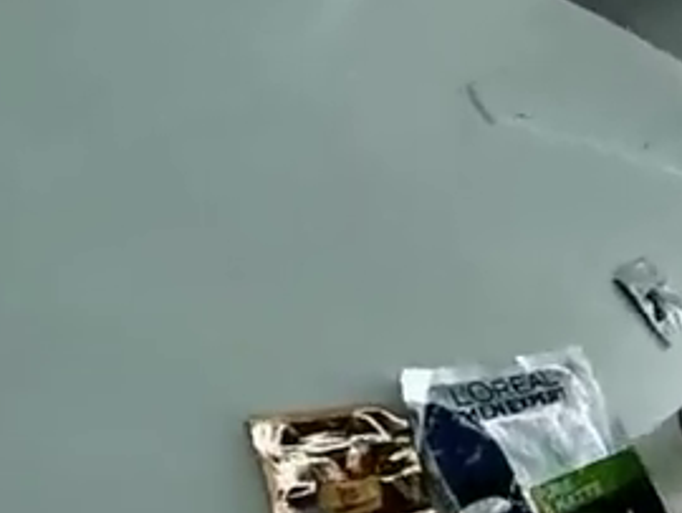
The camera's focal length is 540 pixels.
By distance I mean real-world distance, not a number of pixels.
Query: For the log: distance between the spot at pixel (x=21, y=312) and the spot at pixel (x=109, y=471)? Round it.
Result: 8 centimeters
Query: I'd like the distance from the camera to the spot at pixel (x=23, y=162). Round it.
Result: 24 centimeters
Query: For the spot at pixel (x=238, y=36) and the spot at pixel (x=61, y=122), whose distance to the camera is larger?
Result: the spot at pixel (x=238, y=36)
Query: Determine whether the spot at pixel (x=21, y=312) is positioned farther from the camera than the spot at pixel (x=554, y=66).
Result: no
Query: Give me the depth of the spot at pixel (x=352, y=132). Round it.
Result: 33 centimeters
